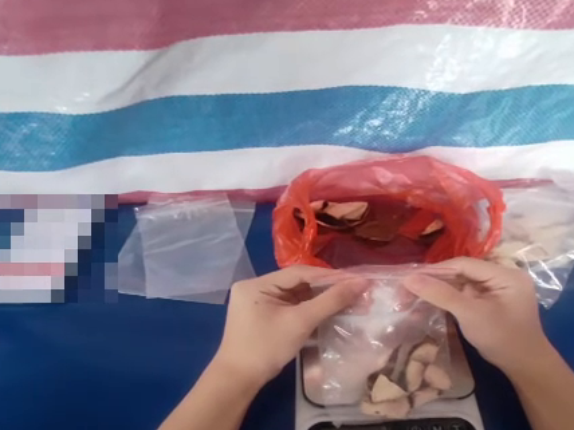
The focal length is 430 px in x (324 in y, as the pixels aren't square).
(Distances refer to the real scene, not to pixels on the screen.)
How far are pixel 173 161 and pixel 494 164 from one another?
33.2 cm

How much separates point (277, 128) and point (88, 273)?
0.276 m

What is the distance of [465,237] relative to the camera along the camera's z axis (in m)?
0.386

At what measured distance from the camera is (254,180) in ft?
1.584

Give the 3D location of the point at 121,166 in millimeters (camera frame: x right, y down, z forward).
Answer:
(-166, -62, 480)

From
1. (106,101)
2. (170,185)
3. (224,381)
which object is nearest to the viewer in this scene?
(224,381)

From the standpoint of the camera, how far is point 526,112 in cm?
39.8

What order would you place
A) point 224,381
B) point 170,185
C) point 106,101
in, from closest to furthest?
point 224,381 → point 106,101 → point 170,185

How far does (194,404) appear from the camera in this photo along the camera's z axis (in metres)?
0.244

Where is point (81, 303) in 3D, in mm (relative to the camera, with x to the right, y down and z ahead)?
(-213, 123, 454)

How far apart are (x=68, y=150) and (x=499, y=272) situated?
15.59 inches

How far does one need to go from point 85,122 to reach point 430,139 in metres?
0.305

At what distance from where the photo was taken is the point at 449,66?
0.364 m

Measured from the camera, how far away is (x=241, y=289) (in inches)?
11.12

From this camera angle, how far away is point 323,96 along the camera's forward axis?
0.403m

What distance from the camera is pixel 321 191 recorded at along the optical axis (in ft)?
1.594

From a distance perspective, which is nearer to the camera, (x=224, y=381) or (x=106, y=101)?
(x=224, y=381)

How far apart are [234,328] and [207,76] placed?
0.267 metres

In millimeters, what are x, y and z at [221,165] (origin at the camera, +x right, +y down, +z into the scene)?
(-66, -65, 478)

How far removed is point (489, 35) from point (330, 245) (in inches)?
10.14

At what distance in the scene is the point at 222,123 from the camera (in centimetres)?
43.1
